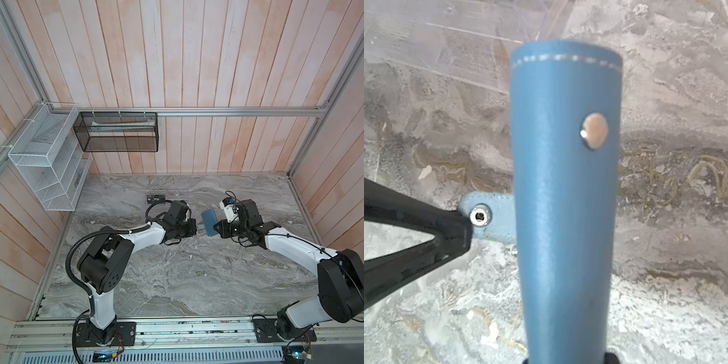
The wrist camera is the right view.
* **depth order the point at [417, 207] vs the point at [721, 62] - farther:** point at [721, 62]
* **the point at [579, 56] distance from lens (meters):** 0.063
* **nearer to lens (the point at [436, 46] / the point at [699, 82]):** point at [699, 82]
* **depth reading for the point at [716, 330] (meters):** 0.167
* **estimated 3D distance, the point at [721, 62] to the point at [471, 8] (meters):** 0.193
